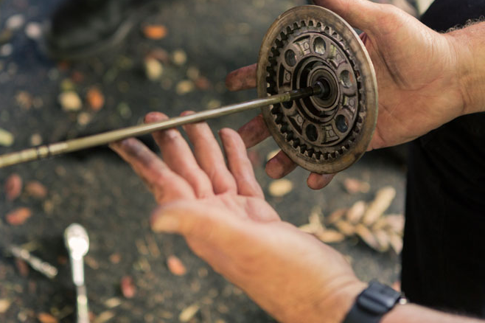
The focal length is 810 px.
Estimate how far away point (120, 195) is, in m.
1.023
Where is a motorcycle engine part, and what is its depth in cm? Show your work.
Pixel: (326, 112)
Edge pixels: (301, 6), (335, 171)
Size in the image = sqrt((335 - 301)^2 + (171 - 6)^2) = 168 px
Actual size ≈ 14.2 cm
Distance = focal length * actual size / size in the image = 810 * 14.2 / 168 = 68.5 cm
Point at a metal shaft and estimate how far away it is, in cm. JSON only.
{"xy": [132, 131], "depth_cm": 63.0}
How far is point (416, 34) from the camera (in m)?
0.685
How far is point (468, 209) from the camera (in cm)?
71.8
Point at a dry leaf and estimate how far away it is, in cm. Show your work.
Pixel: (379, 204)
Edge pixels: (365, 223), (392, 186)
Size in the image = sqrt((392 - 365)^2 + (223 - 186)^2) = 46 px
Actual size ≈ 5.9 cm
Distance = focal length * actual size / size in the image = 810 * 5.9 / 46 = 103.9 cm
